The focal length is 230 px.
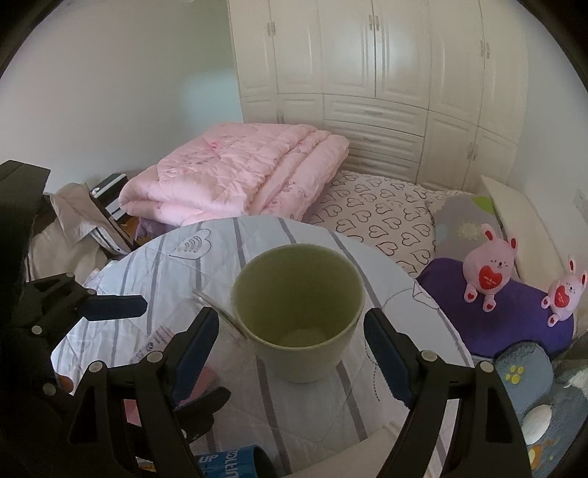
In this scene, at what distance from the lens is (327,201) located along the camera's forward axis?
1.12 meters

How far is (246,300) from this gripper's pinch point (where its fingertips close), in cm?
3.2

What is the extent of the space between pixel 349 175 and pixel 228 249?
47.73 inches

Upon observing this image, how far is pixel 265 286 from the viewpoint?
0.16 metres

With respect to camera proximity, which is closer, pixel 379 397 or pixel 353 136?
pixel 379 397

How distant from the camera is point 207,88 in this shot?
227.5 cm

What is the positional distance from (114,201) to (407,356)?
2211mm

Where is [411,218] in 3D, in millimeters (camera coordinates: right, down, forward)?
(588, -160, 974)

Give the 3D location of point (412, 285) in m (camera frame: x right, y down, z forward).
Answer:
(0.143, 0.039, 0.235)

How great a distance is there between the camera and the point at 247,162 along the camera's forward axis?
0.92m

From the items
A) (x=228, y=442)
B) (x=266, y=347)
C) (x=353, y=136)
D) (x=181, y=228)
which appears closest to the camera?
(x=266, y=347)

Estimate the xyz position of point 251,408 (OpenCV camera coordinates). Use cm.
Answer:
(-3.3, 13.5, 16.1)

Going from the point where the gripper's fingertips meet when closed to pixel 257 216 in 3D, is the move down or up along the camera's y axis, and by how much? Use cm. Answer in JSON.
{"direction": "up", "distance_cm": 9.2}

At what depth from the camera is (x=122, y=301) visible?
0.424 feet

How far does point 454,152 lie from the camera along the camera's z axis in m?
1.22

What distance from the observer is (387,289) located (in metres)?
0.24

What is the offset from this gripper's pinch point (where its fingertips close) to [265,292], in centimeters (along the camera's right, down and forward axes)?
(-1.8, -0.9, 2.8)

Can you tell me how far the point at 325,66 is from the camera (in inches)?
49.14

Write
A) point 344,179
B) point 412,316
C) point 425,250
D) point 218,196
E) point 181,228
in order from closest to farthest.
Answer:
1. point 412,316
2. point 181,228
3. point 218,196
4. point 425,250
5. point 344,179

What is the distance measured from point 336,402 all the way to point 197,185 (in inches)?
32.66

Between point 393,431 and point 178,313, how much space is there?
21.1 cm

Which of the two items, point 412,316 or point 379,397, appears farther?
point 412,316

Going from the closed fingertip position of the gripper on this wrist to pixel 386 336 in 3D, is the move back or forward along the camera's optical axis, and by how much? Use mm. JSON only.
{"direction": "back", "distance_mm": 43}

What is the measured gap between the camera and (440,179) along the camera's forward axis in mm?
1416

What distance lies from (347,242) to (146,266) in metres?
0.29

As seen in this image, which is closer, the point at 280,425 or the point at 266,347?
the point at 266,347

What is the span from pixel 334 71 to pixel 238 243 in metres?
1.67
